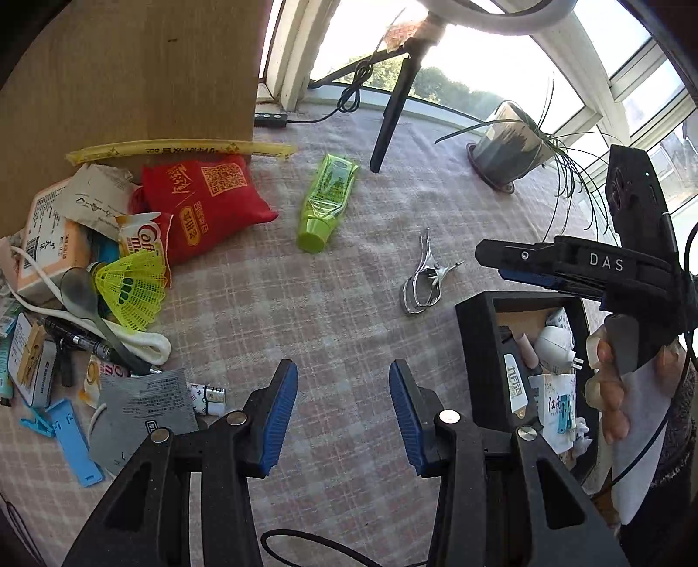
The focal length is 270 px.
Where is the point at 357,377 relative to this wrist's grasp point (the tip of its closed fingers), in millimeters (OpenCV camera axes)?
(11, 35, 93)

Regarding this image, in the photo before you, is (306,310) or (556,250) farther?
(306,310)

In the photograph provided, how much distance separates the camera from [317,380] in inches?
8.32

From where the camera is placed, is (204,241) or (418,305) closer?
(204,241)

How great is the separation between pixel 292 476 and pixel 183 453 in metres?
0.150

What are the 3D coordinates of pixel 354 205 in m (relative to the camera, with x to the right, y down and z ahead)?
(0.011, -0.100, 0.285)

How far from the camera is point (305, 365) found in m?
0.212

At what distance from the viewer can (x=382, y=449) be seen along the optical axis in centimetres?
20.8

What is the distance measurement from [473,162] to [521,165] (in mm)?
96

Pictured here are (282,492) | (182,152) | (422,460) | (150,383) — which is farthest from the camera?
(182,152)

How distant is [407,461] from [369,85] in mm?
538

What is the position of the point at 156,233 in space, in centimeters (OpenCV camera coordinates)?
(-14.7, -4.9, 16.8)

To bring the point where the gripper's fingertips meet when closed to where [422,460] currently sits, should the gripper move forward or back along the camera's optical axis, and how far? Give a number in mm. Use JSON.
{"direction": "back", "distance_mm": 68}

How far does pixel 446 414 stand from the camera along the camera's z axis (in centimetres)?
7.6

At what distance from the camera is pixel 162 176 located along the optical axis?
0.570 feet

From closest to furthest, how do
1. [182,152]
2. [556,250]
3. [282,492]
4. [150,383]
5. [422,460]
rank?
[422,460] → [556,250] → [150,383] → [282,492] → [182,152]

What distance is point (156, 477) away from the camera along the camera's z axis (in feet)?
0.153

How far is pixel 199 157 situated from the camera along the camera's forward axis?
0.209 m

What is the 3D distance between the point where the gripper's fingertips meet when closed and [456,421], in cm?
6.8

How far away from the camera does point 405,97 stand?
0.821 feet

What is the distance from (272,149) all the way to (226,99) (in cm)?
7.7

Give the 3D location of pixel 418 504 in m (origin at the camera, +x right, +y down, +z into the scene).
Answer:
(0.072, 0.204, 0.197)

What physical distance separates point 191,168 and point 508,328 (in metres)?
0.396

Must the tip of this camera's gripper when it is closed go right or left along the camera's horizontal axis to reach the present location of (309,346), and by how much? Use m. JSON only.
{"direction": "left", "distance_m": 0.029}

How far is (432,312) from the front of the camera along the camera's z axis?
0.274 meters

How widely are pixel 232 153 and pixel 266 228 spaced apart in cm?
9.0
